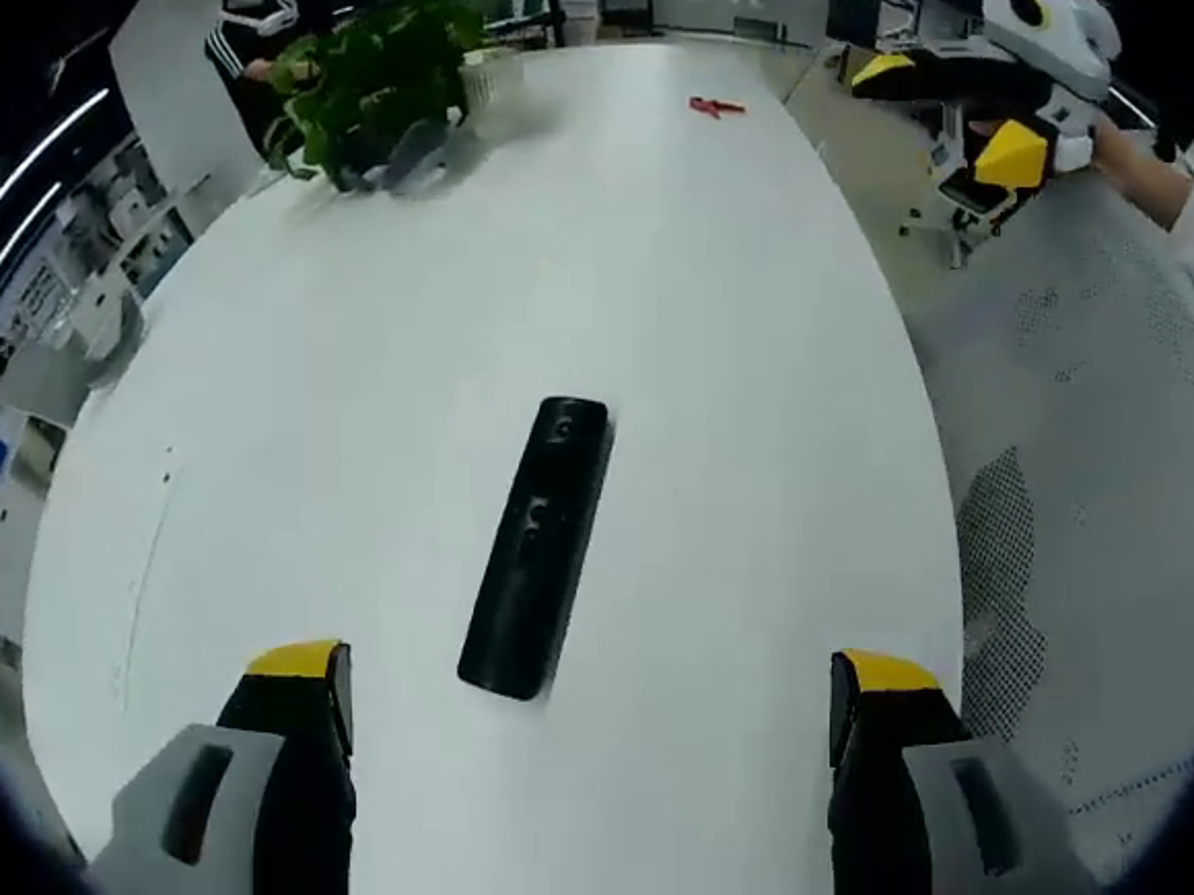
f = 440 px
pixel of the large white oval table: column 738, row 319
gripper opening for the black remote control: 42 mm
